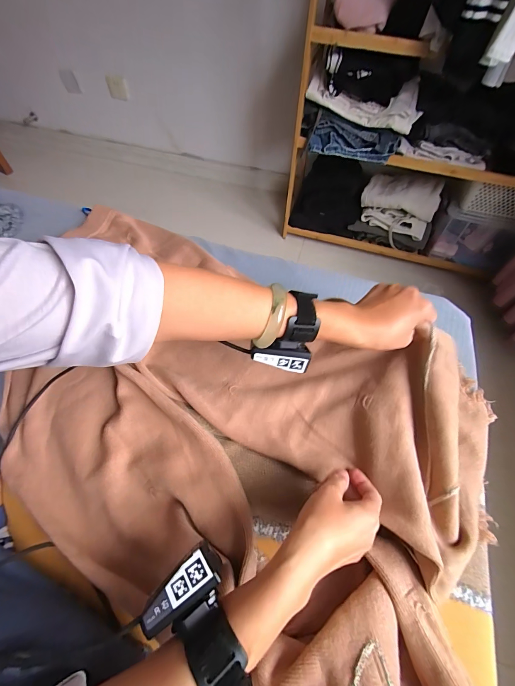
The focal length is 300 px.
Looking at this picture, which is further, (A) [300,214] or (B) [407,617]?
(A) [300,214]

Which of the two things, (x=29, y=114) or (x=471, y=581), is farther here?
(x=29, y=114)

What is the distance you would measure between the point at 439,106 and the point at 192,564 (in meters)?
1.50

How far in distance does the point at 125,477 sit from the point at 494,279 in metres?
1.49

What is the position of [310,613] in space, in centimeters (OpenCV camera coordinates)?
(5.3, 27.0, 30.2)

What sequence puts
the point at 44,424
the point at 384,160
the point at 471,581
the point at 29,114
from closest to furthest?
the point at 471,581, the point at 44,424, the point at 384,160, the point at 29,114

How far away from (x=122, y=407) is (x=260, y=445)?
0.659ft

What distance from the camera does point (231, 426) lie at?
1.373 ft

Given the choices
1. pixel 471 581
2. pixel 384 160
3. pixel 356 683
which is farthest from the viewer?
pixel 384 160

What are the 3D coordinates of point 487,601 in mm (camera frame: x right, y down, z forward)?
(254, 286, 335)

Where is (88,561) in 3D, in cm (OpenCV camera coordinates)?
(-19.1, 24.6, 34.1)

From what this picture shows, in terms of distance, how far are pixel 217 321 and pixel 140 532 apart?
0.27m

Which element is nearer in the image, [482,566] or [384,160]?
[482,566]

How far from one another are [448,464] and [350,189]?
122.4 centimetres

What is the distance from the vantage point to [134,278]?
0.23m

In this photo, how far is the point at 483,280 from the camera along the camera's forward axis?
127.4cm

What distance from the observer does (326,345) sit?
1.530 ft

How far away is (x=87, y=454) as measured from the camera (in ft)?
1.35

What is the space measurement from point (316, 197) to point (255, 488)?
127.7 centimetres

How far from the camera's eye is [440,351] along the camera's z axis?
1.239 ft

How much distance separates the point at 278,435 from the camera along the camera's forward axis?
41.2cm

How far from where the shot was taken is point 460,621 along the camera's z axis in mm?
369

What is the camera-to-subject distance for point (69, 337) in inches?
8.38
